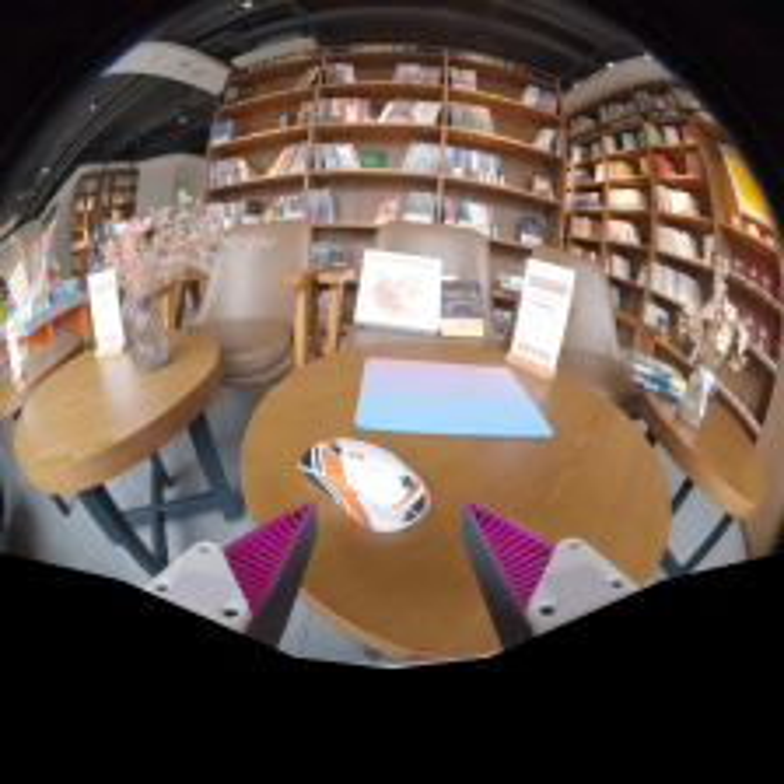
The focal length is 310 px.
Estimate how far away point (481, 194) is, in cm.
179.7
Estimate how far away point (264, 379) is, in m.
0.812
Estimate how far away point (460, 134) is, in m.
1.403
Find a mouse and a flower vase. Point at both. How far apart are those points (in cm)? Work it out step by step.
Mouse: at (369, 484), depth ≈ 24.7 cm
Flower vase: at (145, 334), depth ≈ 40.8 cm
Difference across the image ≈ 46.4 cm
Depth difference = 40.8 − 24.7 = 16.1 cm
Straight-line distance = √(difference across the image² + depth difference²) = √(46.4² + 16.1²) = 49.1 cm
